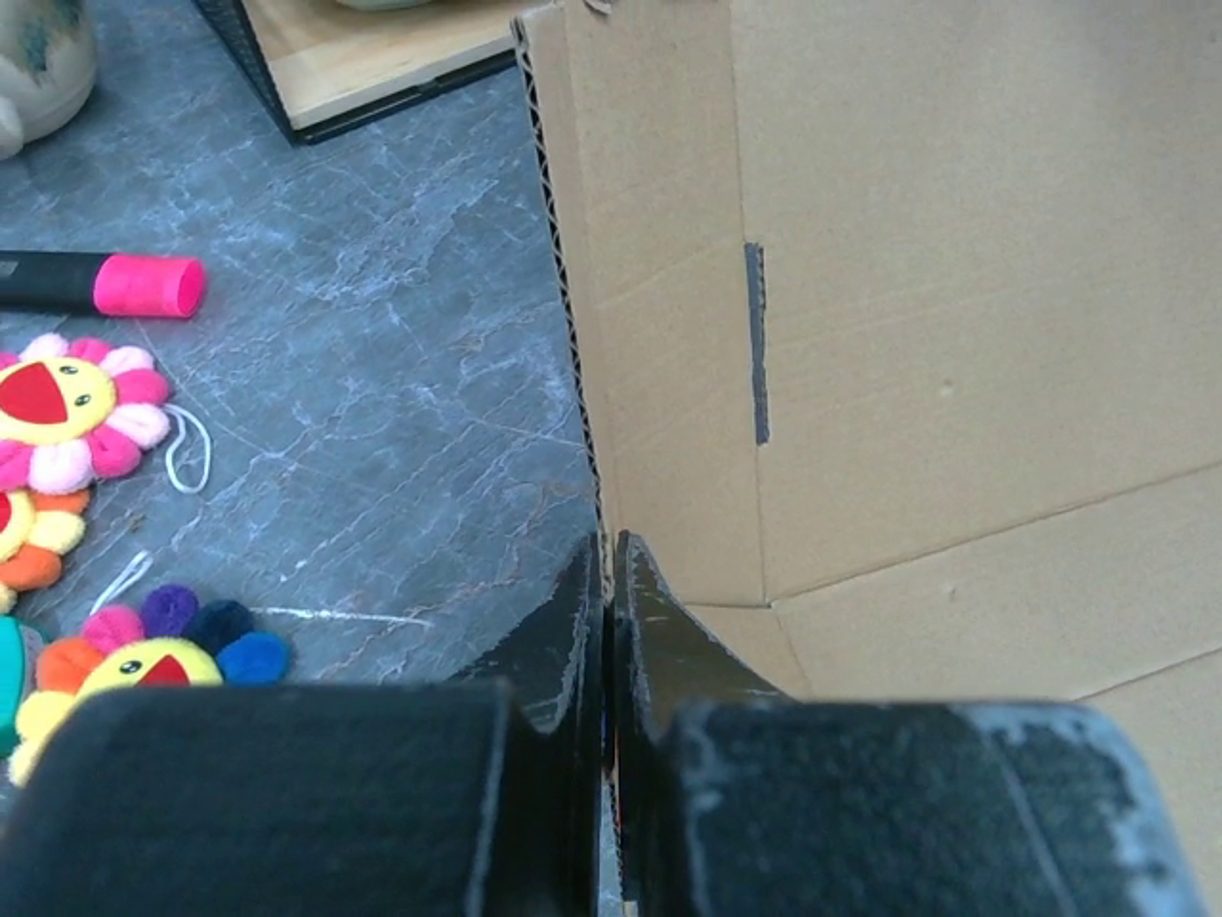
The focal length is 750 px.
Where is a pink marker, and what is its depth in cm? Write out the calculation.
Pixel: (41, 281)
Edges: (101, 314), (103, 254)
Size in the image = √((103 − 101)² + (314 − 254)²) = 60 px
Real size ≈ 2.4 cm
Distance = focal length × real size ÷ size in the image = 750 × 2.4 ÷ 60 = 30.0 cm
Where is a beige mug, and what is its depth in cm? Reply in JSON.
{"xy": [48, 48], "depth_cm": 30.7}
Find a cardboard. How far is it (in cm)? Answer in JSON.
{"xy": [888, 258], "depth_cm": 20.9}
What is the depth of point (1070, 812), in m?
0.032
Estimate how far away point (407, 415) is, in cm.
28.0
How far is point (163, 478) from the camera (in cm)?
26.4
